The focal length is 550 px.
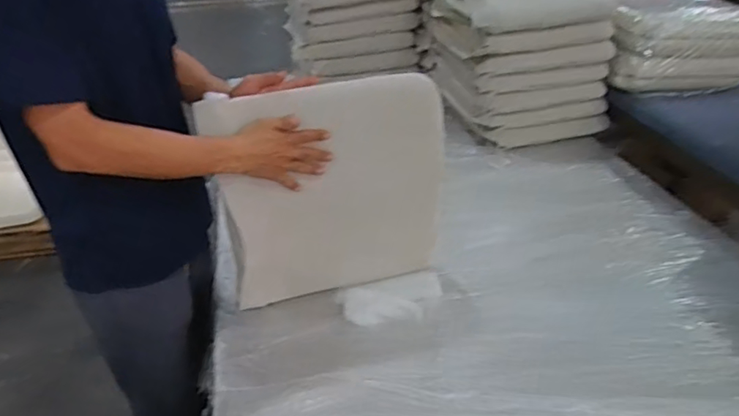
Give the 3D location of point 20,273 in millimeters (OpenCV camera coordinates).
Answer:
(-1505, 285, 2315)

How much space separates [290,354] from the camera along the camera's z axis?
1.021 metres

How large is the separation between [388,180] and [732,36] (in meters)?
1.167

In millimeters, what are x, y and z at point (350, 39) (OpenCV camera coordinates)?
(-68, -601, 2018)

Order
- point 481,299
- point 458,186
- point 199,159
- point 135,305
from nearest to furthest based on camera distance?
point 199,159 < point 135,305 < point 481,299 < point 458,186

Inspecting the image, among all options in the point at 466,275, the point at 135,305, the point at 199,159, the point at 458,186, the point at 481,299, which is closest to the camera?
the point at 199,159

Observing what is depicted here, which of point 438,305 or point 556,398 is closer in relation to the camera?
point 556,398

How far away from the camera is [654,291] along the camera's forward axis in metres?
1.181

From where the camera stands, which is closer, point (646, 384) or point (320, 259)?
point (646, 384)

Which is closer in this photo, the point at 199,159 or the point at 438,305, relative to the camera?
the point at 199,159

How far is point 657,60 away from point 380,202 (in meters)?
1.032

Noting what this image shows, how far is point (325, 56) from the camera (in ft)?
6.609

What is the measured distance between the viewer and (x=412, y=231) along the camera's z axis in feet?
3.758

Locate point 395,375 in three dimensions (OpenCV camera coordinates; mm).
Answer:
(46, 298, 962)

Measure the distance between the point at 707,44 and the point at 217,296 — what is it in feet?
4.821

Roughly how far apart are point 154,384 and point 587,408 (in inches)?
32.16

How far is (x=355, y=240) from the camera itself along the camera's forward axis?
1120 millimetres

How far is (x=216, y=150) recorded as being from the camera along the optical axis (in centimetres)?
90.0

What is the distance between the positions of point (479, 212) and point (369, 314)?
492 millimetres

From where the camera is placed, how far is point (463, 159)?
5.098 ft

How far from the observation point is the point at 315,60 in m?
2.013

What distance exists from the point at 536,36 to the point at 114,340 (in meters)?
1.329

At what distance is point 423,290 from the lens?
1.146 meters
